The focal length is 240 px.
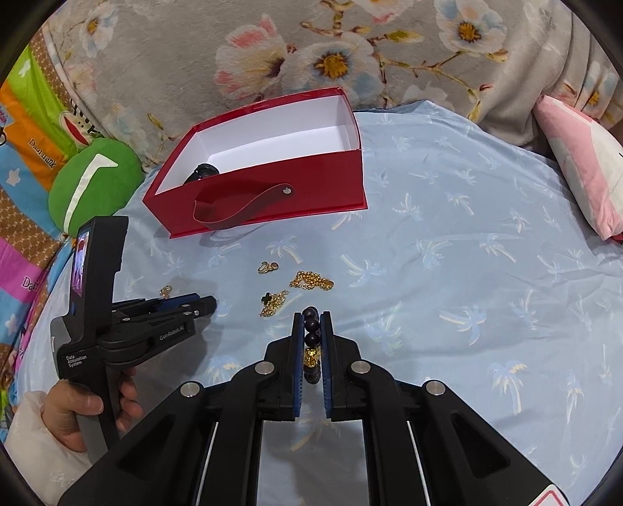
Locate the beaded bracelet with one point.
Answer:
[311,339]

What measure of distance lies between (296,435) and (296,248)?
205 millimetres

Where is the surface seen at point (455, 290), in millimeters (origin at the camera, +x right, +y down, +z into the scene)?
(144, 29, 213)

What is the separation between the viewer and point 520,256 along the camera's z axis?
21.8cm

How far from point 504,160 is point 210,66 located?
0.644 m

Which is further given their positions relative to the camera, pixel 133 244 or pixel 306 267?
pixel 133 244

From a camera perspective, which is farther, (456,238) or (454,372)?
(456,238)

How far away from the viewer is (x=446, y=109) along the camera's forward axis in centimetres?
40.1

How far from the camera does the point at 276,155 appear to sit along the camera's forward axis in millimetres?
422

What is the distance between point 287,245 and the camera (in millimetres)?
296

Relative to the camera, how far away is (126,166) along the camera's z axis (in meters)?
0.539

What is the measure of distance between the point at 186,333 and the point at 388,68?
565 mm

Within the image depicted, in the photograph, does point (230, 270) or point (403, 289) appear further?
point (230, 270)

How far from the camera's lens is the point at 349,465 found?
5.18 inches

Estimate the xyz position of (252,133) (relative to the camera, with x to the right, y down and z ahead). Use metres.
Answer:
(-0.130, -0.273, 0.453)

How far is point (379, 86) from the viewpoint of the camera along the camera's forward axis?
41.4cm

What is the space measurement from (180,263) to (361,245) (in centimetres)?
25.5

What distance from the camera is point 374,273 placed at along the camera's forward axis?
0.246 m
